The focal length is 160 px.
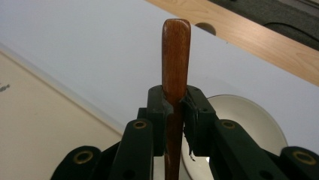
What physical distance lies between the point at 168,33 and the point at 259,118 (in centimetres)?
17.0

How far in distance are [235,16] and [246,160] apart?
383mm

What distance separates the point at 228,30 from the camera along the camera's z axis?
344 mm

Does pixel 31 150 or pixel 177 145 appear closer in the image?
pixel 177 145

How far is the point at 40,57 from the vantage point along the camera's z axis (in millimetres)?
290

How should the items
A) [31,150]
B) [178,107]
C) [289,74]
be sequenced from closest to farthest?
1. [178,107]
2. [31,150]
3. [289,74]

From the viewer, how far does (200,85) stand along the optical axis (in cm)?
27.8

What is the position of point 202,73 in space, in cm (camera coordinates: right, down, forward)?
(7.5, -2.9, 28.6)

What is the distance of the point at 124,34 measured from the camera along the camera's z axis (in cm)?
31.2

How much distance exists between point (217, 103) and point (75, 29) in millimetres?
292

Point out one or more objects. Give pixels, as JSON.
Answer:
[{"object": "bowl", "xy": [241, 121]}]

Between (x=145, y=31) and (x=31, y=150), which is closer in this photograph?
(x=31, y=150)

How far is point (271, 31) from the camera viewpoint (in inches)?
13.64

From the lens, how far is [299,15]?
1.21 m

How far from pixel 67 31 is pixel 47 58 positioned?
0.07m

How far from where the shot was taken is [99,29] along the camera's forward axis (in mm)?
316

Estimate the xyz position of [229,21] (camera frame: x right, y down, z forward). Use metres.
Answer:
(0.152, -0.149, 0.353)

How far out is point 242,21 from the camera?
0.35 m
